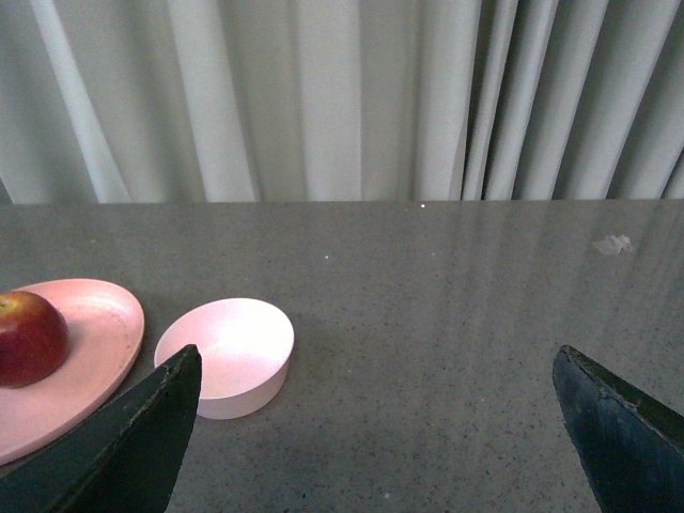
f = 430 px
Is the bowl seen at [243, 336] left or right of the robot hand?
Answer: Left
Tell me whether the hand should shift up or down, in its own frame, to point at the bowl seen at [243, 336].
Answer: Down
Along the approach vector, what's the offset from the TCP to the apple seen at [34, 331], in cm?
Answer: Around 21.3 centimeters
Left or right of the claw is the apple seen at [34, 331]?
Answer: Left
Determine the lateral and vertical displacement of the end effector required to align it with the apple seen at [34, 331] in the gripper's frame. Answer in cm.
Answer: Left by 28.0 centimeters, then down by 17.0 centimeters
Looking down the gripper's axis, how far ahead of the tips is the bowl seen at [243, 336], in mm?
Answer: Around 258 millimeters
